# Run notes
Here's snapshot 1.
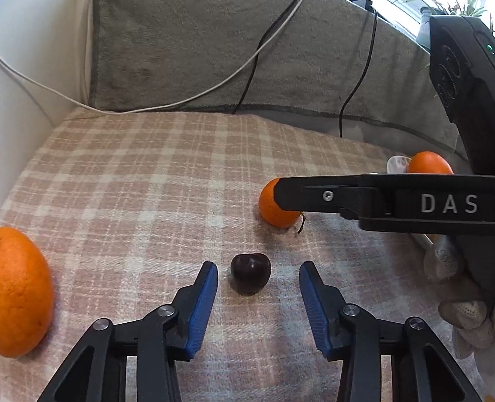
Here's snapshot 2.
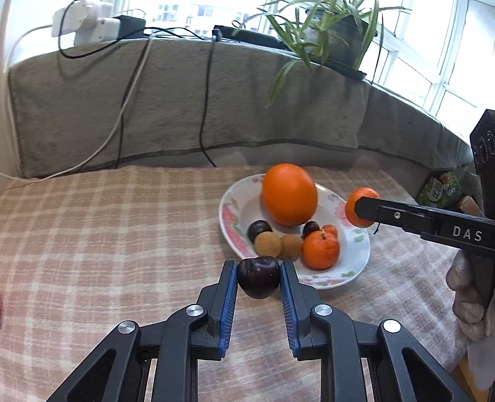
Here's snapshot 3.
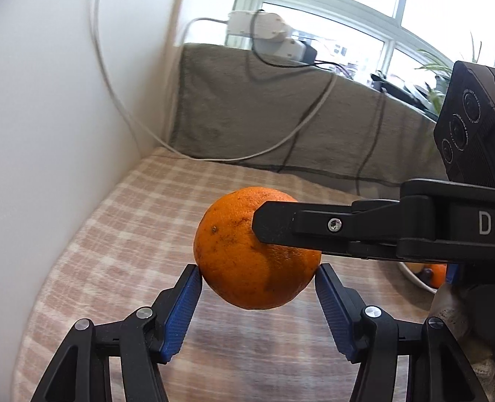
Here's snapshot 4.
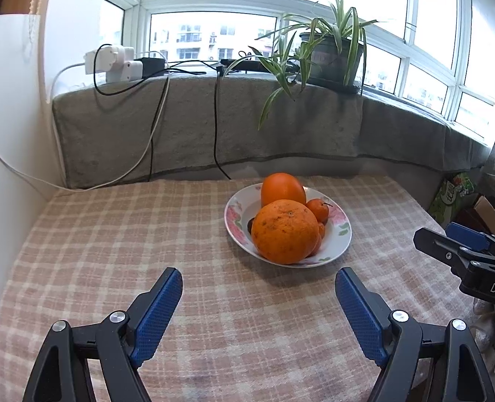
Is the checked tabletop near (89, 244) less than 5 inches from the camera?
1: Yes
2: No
2: No
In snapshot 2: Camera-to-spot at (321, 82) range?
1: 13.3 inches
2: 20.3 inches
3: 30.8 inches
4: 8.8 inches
1: 13.3 inches
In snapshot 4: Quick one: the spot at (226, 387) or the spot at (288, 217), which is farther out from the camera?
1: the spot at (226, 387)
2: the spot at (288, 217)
2: the spot at (288, 217)
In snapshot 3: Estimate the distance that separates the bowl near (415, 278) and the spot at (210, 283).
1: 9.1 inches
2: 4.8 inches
1: 9.1 inches
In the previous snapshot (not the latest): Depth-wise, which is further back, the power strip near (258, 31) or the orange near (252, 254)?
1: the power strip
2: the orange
1: the power strip
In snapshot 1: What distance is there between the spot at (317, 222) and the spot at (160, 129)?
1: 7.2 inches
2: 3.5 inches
1: 7.2 inches
